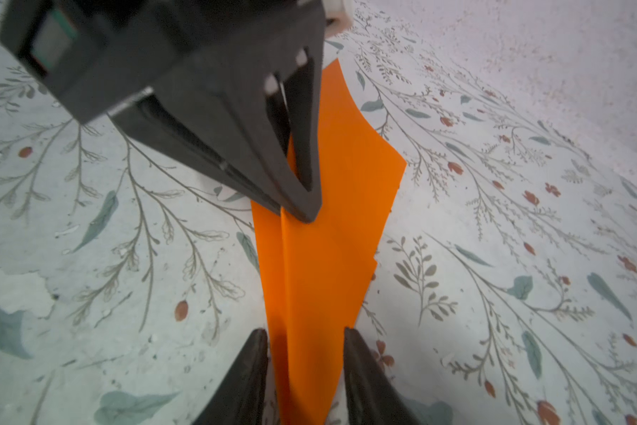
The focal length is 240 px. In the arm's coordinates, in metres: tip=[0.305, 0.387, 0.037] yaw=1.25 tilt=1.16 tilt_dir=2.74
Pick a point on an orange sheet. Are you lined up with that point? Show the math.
Orange sheet: pixel (325, 251)
Where the gripper would land if lowered vertically: (300, 346)
Gap right in the picture ~ 0.013 m
Gap up in the picture ~ 0.041 m
Picture right, in the arm's axes = (cos(yaw), sin(yaw)) = (cos(1.25), sin(1.25)) = (0.315, 0.949)
Picture up, in the arm's axes = (-sin(yaw), cos(yaw)) = (-0.949, 0.315)
Move = gap right * picture right + gap up * picture up = 0.013 * (0.315, 0.949) + 0.041 * (-0.949, 0.315) = (-0.035, 0.025) m
Target = tip + move = (0.305, 0.387) + (-0.035, 0.025) = (0.270, 0.412) m
Distance to move = sqrt((-0.035)**2 + 0.025**2) = 0.043 m
Lined up (within 0.02 m)? 0.043 >= 0.02, so no
